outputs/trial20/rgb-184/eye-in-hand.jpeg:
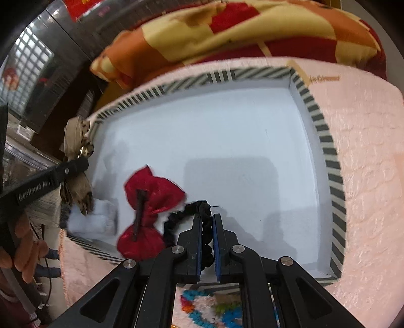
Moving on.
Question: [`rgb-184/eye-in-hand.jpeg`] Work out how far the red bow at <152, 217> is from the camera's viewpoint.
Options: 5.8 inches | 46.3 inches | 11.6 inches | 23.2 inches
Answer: 5.8 inches

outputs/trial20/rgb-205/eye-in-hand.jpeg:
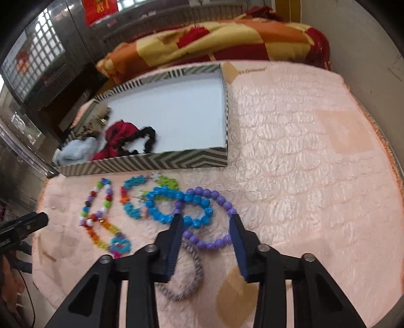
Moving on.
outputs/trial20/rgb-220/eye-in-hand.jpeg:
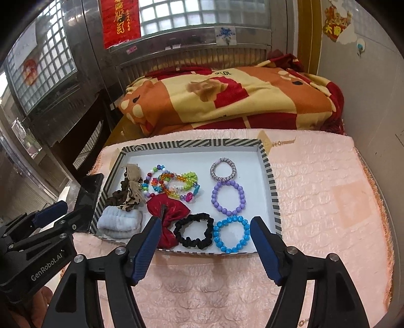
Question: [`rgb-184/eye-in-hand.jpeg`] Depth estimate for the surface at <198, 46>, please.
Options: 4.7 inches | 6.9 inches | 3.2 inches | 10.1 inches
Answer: 6.9 inches

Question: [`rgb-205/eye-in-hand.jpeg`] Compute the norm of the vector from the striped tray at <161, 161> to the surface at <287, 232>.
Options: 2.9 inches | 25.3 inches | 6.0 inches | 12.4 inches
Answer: 6.0 inches

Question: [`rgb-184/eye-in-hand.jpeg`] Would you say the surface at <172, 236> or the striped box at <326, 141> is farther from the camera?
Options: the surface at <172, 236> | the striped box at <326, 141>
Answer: the surface at <172, 236>

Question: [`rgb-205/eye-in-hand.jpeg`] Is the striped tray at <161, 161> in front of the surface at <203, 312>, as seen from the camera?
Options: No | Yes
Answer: No

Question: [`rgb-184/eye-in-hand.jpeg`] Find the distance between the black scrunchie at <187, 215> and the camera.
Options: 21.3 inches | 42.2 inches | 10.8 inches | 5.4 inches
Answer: 5.4 inches

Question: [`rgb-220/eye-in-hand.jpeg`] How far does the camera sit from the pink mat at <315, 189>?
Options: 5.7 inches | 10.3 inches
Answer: 10.3 inches

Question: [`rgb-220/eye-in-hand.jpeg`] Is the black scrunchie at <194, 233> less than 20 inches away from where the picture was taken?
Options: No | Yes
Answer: Yes

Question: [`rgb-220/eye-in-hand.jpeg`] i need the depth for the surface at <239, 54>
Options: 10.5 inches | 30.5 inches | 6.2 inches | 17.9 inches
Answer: 17.9 inches

